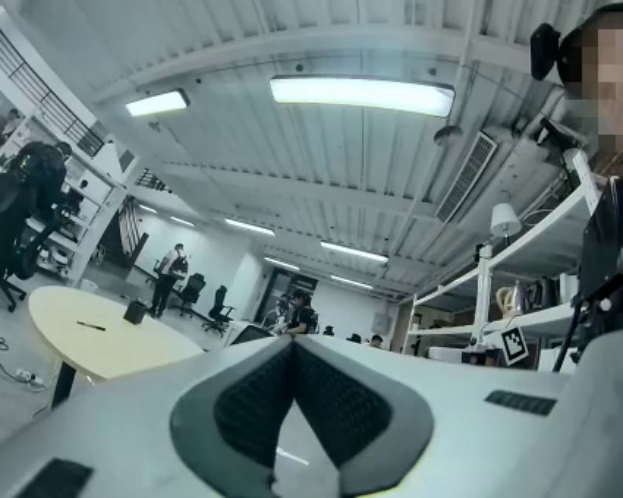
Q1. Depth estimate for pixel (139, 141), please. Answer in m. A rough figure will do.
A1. 3.1 metres

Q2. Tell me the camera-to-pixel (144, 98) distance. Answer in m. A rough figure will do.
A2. 1.6 metres

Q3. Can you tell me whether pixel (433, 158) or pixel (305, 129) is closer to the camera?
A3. pixel (433, 158)

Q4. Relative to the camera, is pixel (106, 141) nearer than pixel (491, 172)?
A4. no

